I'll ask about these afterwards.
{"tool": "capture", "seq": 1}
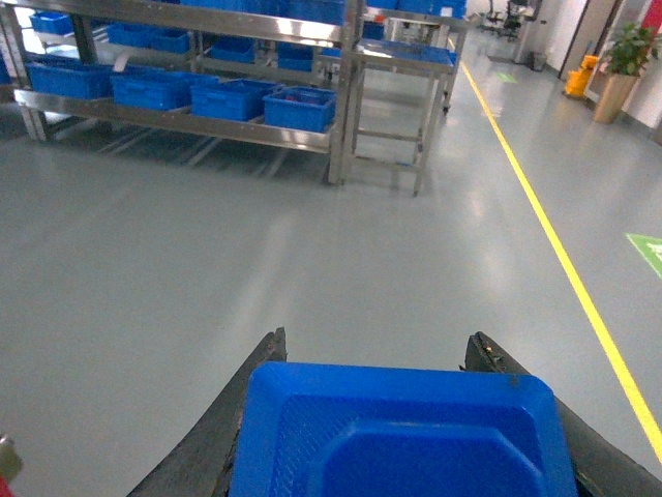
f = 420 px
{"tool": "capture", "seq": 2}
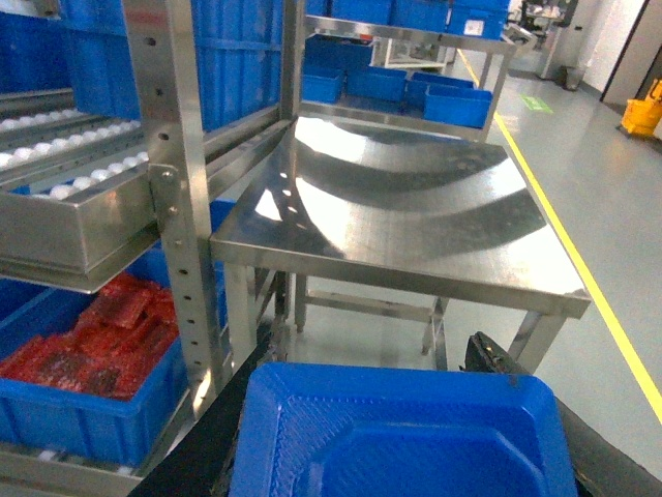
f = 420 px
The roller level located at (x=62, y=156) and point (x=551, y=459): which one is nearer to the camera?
Point (x=551, y=459).

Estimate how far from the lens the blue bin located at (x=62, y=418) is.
About 69 centimetres.

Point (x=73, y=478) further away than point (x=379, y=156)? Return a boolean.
False

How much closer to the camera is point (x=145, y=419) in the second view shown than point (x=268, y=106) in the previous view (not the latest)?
158 centimetres.

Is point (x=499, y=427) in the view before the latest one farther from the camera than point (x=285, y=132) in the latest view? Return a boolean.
False

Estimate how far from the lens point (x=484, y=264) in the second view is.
About 62 centimetres.

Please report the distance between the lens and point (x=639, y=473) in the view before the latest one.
About 6 centimetres.

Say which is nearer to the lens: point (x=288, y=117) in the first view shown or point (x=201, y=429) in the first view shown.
Point (x=201, y=429) in the first view shown.

